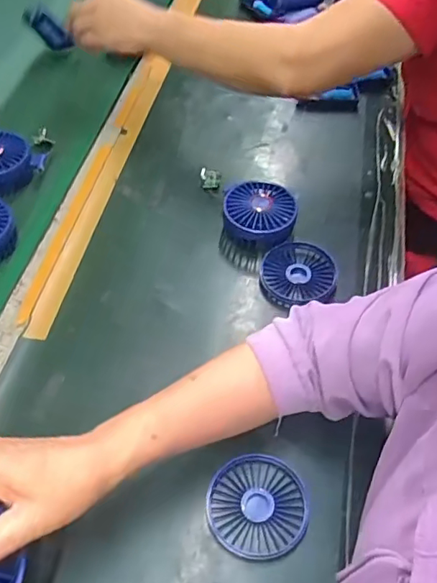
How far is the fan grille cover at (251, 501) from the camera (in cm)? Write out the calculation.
Opposite edges: (257, 453), (257, 561)
Actual span ≈ 9.7 cm
Span in pixels = 561 - 453 = 108 px
Focal length ≈ 530 px
Depth = focal length * actual span / span in pixels = 530 * 9.7 / 108 = 47.6 cm
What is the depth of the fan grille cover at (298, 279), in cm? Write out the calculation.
Opposite edges: (259, 275), (337, 275)
Actual span ≈ 9.2 cm
Span in pixels = 337 - 259 = 78 px
Depth = focal length * actual span / span in pixels = 530 * 9.2 / 78 = 62.5 cm
